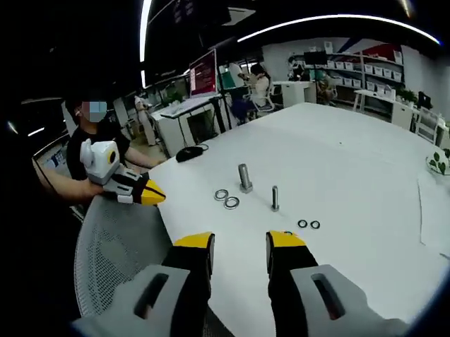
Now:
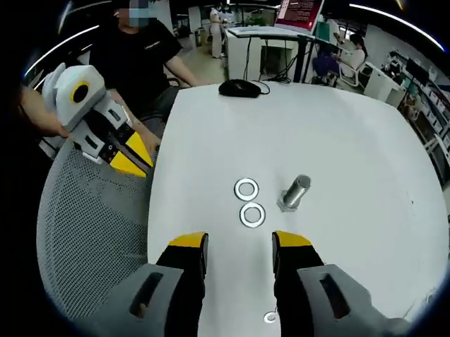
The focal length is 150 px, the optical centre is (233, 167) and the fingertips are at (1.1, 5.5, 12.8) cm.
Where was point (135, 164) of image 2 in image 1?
[157, 195]
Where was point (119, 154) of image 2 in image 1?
[145, 190]
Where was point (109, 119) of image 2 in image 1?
[129, 176]
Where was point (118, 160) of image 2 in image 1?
[146, 193]
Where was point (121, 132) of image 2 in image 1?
[140, 181]
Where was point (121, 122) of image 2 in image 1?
[138, 177]
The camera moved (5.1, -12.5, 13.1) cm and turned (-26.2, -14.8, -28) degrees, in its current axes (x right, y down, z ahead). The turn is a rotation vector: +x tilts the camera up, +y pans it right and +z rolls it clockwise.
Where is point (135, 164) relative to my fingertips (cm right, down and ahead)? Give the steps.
Same point in image 1: (157, 195)
Lens distortion: noticeable, but triangulation still works here
Without the rotation = (157, 195) rotated by (26.2, 14.8, 28) degrees = (209, 98)
Parallax in x = 209 - 135 = 74 px
Pixels from centre = 209 - 233 = -24 px
Depth = (focal length · move right - pixels from centre · move ahead) / parallax = (150 · 5.1 - (-24) · 13.1) / 74 = (765 - (-314.4)) / 74 = 1079.4 / 74 = 14.6 cm
Right of the camera ≈ -11.3 cm
Down from the camera ≈ -0.3 cm
Offset = (right, down, depth) - fingertips = (-11.3, -0.3, 14.6) - (1.1, 5.5, 12.8) = (-12.4, -5.8, 1.8) cm
Between the fingers? no
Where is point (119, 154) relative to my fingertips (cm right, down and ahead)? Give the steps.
Same point in image 1: (145, 190)
Lens distortion: too large to triangulate
Depth by eye ≈ 13.6 cm
Right of the camera ≈ -13.2 cm
Down from the camera ≈ -1.5 cm
Offset = (right, down, depth) - fingertips = (-13.2, -1.5, 13.6) - (1.1, 5.5, 12.8) = (-14.3, -7.0, 0.8) cm
Between the fingers? no
